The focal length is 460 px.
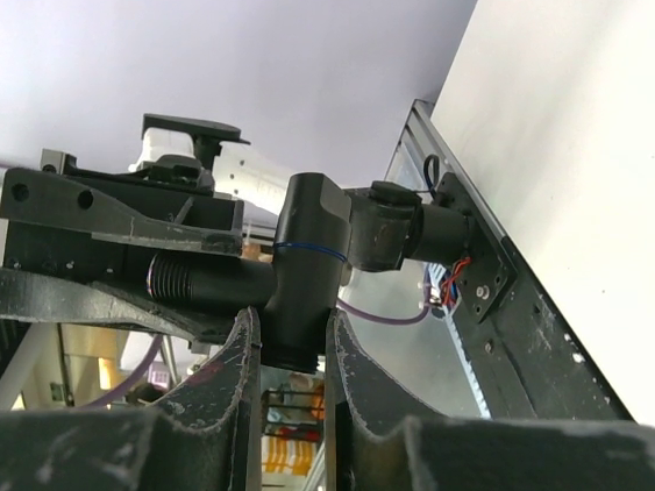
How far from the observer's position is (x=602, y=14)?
14.40 inches

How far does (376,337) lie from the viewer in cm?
73.1

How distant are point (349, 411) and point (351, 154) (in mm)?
736

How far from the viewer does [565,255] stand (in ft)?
1.187

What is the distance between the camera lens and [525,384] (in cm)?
37.6

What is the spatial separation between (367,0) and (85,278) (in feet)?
1.931

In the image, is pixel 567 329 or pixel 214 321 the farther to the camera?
pixel 567 329

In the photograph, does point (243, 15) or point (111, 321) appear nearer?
point (111, 321)

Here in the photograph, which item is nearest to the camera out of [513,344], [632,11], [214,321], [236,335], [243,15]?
[236,335]

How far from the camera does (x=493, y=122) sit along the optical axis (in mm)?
496

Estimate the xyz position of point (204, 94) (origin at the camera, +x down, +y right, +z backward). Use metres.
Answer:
(-0.231, -0.189, -0.696)

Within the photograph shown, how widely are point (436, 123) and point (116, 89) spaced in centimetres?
47.5

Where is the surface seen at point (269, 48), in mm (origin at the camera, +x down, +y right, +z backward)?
(-286, -85, -664)

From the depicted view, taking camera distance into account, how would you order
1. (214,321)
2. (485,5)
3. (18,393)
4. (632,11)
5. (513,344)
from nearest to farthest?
(214,321)
(632,11)
(513,344)
(485,5)
(18,393)

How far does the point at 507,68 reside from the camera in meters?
0.486

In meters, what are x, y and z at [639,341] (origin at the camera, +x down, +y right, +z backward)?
(0.060, 0.195, -0.288)

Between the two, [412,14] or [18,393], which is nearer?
[412,14]

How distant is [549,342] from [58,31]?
2.341ft

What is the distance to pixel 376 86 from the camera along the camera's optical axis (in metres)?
0.714

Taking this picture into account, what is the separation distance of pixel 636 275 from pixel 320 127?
0.540 m

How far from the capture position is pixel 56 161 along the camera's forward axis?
0.191 metres

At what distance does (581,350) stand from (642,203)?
11.1 centimetres

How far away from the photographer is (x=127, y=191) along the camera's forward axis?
0.610 feet
